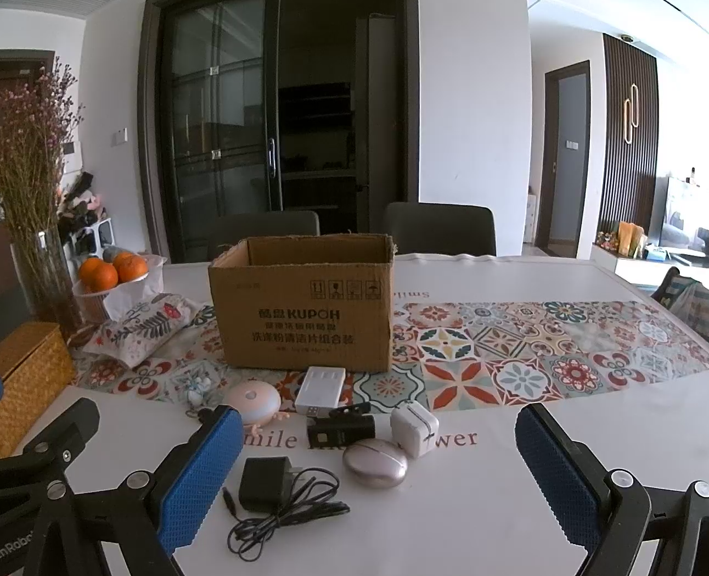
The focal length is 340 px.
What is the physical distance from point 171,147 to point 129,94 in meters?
0.480

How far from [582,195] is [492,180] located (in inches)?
66.94

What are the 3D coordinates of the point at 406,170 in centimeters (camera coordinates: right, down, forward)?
(25.6, -60.0, 163.7)

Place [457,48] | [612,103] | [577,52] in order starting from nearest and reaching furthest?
1. [457,48]
2. [612,103]
3. [577,52]

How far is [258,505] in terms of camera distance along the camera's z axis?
241 mm

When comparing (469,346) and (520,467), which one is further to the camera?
(469,346)

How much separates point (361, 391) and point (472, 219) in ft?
2.644

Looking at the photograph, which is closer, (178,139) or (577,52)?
(178,139)

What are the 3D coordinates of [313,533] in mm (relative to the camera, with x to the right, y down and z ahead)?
(-39, 205, 229)

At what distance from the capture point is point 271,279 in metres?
0.391

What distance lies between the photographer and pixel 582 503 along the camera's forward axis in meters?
0.055

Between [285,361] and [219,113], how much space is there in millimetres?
1715

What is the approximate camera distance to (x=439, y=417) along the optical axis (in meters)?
0.355

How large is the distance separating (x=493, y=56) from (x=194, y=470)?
1896 mm

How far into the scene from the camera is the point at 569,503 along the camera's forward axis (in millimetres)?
60

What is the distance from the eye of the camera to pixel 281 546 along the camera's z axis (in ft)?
0.709

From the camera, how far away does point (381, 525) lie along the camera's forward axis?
0.236 metres

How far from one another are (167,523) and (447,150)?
1721mm

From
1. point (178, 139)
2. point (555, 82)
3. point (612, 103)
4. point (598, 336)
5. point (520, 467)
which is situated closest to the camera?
point (520, 467)

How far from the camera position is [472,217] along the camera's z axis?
1033mm

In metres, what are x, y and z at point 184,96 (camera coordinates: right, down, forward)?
(-0.991, -1.111, 1.549)

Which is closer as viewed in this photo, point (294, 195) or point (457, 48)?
point (457, 48)

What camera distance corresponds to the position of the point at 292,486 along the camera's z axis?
26.4 centimetres
